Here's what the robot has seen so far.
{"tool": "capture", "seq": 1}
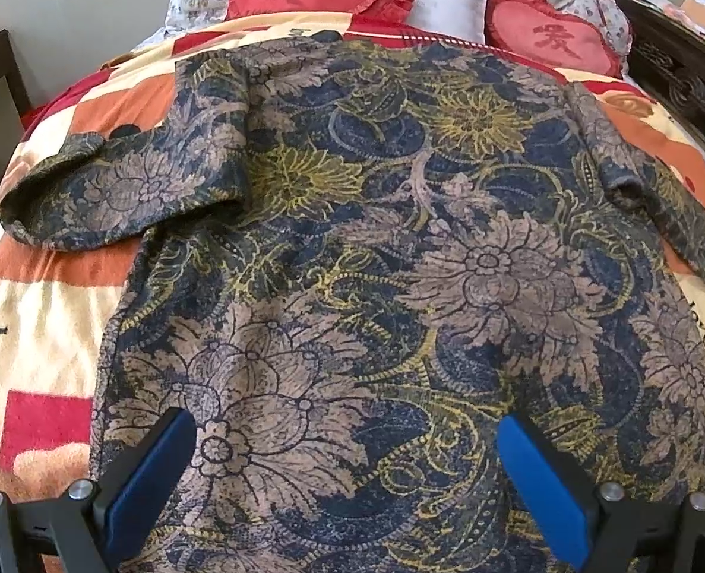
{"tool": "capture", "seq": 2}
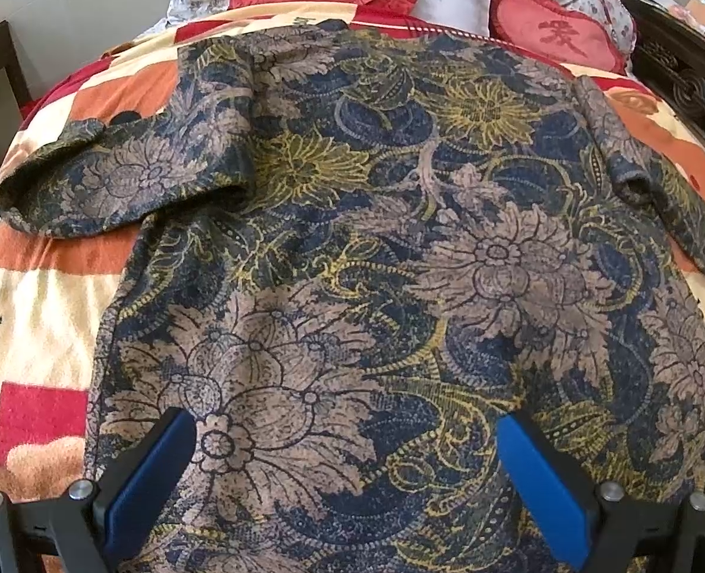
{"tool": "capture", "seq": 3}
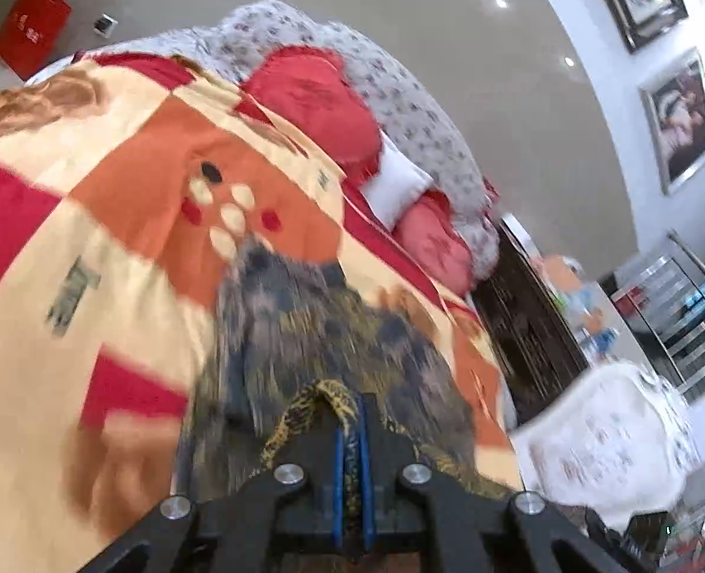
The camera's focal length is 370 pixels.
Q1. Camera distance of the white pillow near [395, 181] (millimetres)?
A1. 1042

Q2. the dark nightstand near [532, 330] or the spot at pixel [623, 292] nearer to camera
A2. dark nightstand near [532, 330]

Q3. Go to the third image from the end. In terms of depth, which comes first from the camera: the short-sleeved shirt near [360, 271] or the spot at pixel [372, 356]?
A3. spot at pixel [372, 356]

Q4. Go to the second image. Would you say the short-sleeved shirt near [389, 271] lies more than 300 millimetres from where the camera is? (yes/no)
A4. No.

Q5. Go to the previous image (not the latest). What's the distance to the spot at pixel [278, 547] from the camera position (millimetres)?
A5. 127

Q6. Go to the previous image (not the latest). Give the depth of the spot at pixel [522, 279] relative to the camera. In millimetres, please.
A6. 201

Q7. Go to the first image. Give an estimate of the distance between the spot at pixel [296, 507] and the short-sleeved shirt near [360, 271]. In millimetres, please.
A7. 136

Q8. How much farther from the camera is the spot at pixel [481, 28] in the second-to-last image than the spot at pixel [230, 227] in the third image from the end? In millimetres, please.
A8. 420

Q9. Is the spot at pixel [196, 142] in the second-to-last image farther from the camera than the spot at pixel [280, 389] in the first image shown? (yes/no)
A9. Yes.

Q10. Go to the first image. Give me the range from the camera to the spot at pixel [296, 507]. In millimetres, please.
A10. 144

